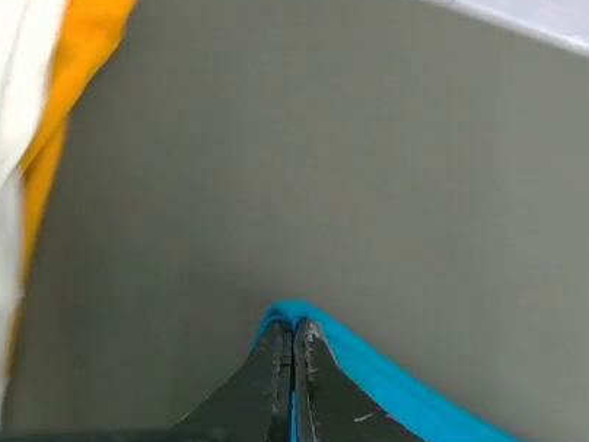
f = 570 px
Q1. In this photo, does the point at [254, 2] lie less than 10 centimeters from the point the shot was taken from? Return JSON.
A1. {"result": false}

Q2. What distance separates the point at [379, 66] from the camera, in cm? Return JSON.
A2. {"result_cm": 21.9}

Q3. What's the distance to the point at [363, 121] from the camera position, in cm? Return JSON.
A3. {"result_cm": 21.0}

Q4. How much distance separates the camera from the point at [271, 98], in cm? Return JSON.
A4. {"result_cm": 20.3}

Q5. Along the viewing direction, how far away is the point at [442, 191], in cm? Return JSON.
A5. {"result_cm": 21.2}

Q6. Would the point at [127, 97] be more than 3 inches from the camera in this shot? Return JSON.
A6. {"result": true}

